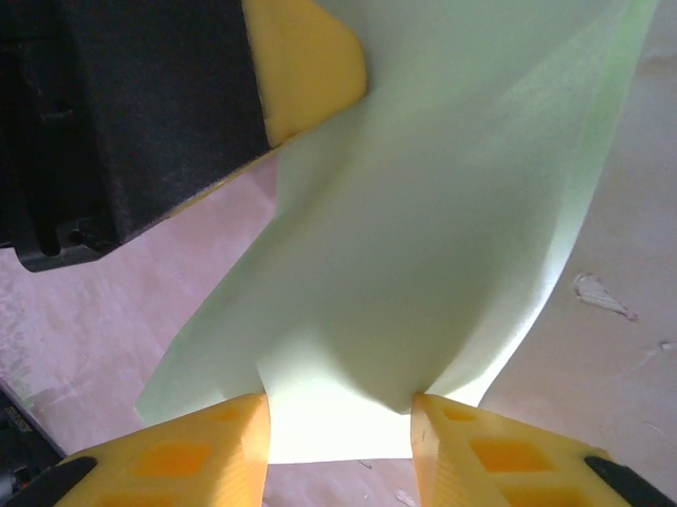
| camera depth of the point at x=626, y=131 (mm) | 79 |
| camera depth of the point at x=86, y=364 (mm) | 247 |
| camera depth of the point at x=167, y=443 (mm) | 70 |
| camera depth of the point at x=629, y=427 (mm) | 86 |
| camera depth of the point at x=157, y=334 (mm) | 193 |
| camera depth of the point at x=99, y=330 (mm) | 229 |
